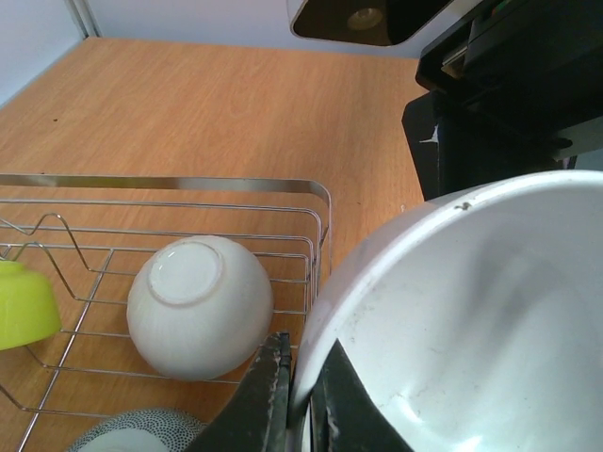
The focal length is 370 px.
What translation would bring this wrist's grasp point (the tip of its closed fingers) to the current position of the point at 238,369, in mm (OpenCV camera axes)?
(-51, 90, 214)

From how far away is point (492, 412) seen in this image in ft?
0.416

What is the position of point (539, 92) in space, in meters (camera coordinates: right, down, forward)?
(0.071, -0.039, 0.108)

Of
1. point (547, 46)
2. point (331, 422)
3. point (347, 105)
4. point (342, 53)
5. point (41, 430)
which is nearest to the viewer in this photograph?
point (331, 422)

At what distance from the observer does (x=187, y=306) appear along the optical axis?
25.5 cm

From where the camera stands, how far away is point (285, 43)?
0.684 meters

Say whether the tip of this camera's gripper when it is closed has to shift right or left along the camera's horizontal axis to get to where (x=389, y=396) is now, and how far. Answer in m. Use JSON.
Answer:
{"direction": "right", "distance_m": 0.030}

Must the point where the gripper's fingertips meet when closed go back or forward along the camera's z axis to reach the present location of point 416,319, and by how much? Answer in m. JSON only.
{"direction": "forward", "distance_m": 0.027}

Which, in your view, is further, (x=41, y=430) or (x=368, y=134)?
(x=368, y=134)

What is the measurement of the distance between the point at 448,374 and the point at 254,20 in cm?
69.7

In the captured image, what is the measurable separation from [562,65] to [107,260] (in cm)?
39.8

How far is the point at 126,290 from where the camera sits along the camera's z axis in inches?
14.19

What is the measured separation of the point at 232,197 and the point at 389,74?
0.359 metres

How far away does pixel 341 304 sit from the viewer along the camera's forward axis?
6.9 centimetres

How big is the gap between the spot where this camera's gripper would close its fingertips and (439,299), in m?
0.054

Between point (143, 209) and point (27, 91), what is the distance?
1.229 ft

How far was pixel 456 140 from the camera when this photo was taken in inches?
4.85

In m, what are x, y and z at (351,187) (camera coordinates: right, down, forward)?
(0.064, -0.043, 0.444)

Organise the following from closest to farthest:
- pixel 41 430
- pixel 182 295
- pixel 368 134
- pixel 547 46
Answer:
pixel 547 46 < pixel 182 295 < pixel 41 430 < pixel 368 134

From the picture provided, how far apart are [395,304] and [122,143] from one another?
49.6 centimetres

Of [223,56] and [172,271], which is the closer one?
[172,271]

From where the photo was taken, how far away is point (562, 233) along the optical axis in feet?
0.324

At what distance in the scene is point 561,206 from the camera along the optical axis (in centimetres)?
8.9

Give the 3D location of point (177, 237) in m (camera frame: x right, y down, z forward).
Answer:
(-0.131, 0.016, 0.401)

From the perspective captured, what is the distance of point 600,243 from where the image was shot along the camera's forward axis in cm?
9.6

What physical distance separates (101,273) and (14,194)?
0.623 feet
